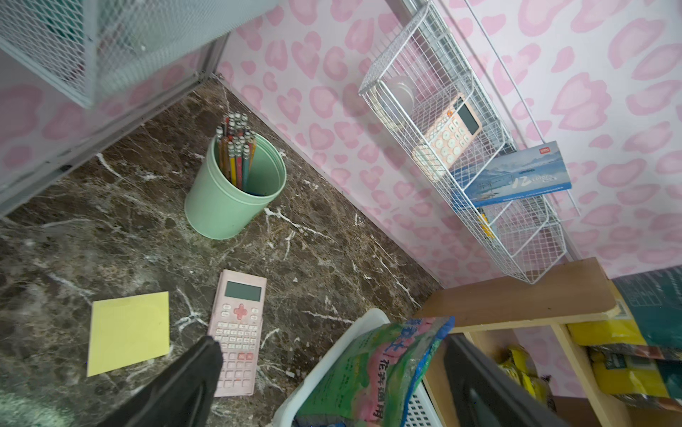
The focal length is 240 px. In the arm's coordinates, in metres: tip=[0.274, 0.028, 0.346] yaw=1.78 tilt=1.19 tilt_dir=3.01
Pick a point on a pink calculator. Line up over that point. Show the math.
Pink calculator: pixel (235, 323)
Where the gripper would land: (170, 374)
Error right in the picture ≈ 0.064 m
Error up in the picture ≈ 0.062 m
Picture right, in the arm's axes = (cos(yaw), sin(yaw)) = (cos(1.78), sin(1.78)) = (-0.208, 0.978)
Picture up, in the arm's axes = (-sin(yaw), cos(yaw)) = (-0.978, -0.208)
Move = error right · picture right + error up · picture up = 0.064 · (-0.208, 0.978) + 0.062 · (-0.978, -0.208) = (-0.074, 0.050) m
Target = tip + move = (0.274, 0.028) + (-0.074, 0.050) = (0.200, 0.078) m
Length of the move = √((-0.074)² + 0.050²) = 0.089 m
Lined up already (within 0.02 m)? 0.089 ≥ 0.02, so no
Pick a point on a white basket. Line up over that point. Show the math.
White basket: pixel (373, 319)
Where the gripper would land: (170, 374)
Error right in the picture ≈ 0.279 m
Error up in the picture ≈ 0.081 m
Picture right, in the arm's axes = (cos(yaw), sin(yaw)) = (cos(1.78), sin(1.78)) = (-0.208, 0.978)
Picture up, in the arm's axes = (-sin(yaw), cos(yaw)) = (-0.978, -0.208)
Move = error right · picture right + error up · picture up = 0.279 · (-0.208, 0.978) + 0.081 · (-0.978, -0.208) = (-0.137, 0.256) m
Target = tip + move = (0.274, 0.028) + (-0.137, 0.256) = (0.137, 0.284) m
Length of the move = √((-0.137)² + 0.256²) = 0.290 m
Lined up already (within 0.02 m)? 0.290 ≥ 0.02, so no
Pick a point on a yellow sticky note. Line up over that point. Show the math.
Yellow sticky note: pixel (129, 322)
Where the gripper would land: (170, 374)
Error right in the picture ≈ -0.064 m
Error up in the picture ≈ 0.050 m
Picture right, in the arm's axes = (cos(yaw), sin(yaw)) = (cos(1.78), sin(1.78)) = (-0.208, 0.978)
Picture up, in the arm's axes = (-sin(yaw), cos(yaw)) = (-0.978, -0.208)
Move = error right · picture right + error up · picture up = -0.064 · (-0.208, 0.978) + 0.050 · (-0.978, -0.208) = (-0.036, -0.073) m
Target = tip + move = (0.274, 0.028) + (-0.036, -0.073) = (0.238, -0.045) m
Length of the move = √((-0.036)² + (-0.073)²) = 0.081 m
Lined up already (within 0.02 m)? 0.081 ≥ 0.02, so no
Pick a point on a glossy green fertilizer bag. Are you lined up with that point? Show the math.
Glossy green fertilizer bag: pixel (363, 392)
Where the gripper would land: (170, 374)
Error right in the picture ≈ 0.180 m
Error up in the picture ≈ -0.018 m
Picture right, in the arm's axes = (cos(yaw), sin(yaw)) = (cos(1.78), sin(1.78)) = (-0.208, 0.978)
Picture up, in the arm's axes = (-sin(yaw), cos(yaw)) = (-0.978, -0.208)
Move = error right · picture right + error up · picture up = 0.180 · (-0.208, 0.978) + (-0.018) · (-0.978, -0.208) = (-0.020, 0.180) m
Target = tip + move = (0.274, 0.028) + (-0.020, 0.180) = (0.254, 0.208) m
Length of the move = √((-0.020)² + 0.180²) = 0.181 m
Lined up (within 0.02 m)? 0.181 ≥ 0.02, so no
